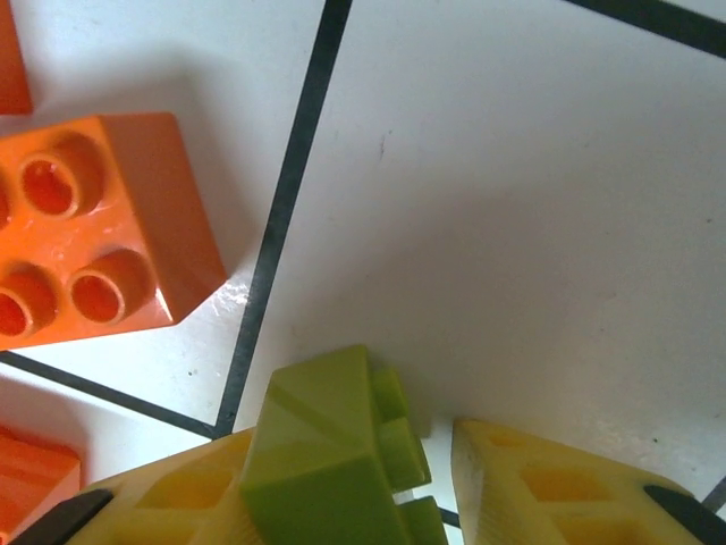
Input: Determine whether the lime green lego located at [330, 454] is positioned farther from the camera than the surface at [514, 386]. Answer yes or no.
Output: No.
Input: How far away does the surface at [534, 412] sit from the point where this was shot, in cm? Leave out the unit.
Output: 8.7
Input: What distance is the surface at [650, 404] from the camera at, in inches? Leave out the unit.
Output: 3.3
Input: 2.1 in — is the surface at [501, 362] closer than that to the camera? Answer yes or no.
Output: No.
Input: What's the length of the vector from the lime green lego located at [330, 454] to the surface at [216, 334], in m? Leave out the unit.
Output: 0.041
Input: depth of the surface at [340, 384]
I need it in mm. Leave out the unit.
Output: 76
